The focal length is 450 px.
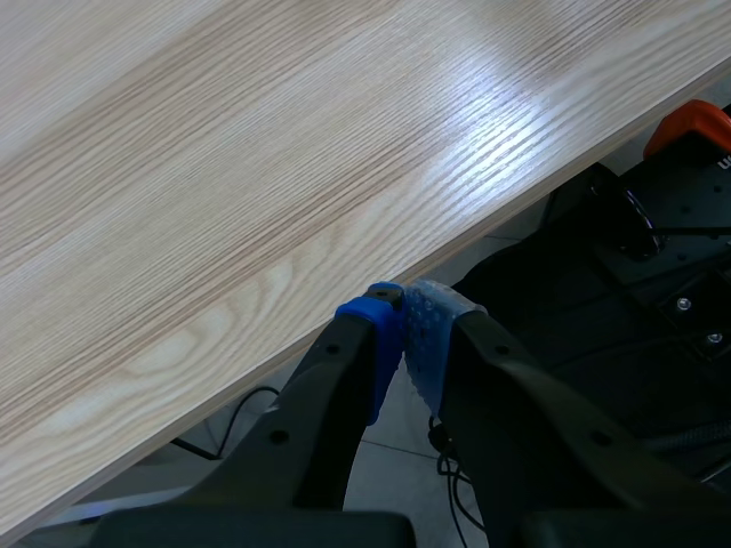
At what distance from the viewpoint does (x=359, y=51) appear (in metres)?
0.22

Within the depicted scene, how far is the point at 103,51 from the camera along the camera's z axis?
0.27 m

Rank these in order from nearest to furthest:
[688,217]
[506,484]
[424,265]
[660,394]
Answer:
[506,484] < [424,265] < [660,394] < [688,217]

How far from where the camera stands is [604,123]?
176 millimetres

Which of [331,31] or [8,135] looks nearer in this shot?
[331,31]

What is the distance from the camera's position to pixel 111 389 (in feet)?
0.65

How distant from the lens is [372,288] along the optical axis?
122 mm

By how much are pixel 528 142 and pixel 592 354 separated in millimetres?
238

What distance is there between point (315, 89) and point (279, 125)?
25mm

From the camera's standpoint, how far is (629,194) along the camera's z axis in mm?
365

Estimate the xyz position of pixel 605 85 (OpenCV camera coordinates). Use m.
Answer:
(0.096, -0.081, 0.181)

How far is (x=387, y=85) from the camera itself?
8.25 inches

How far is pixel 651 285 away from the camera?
0.35 meters

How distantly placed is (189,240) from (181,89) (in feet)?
0.31

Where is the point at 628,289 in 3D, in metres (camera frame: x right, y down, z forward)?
(0.209, 0.004, 0.359)

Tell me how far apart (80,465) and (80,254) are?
0.339ft

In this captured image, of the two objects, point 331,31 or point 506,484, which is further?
point 331,31

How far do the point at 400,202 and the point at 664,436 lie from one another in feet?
0.91

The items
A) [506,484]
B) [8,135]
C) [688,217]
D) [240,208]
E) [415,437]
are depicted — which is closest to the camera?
[506,484]

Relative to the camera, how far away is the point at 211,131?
0.23 meters

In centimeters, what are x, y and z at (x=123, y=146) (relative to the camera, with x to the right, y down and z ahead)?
(-13.4, -7.5, 24.4)

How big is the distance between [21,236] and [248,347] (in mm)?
160

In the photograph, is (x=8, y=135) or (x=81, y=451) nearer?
(x=81, y=451)
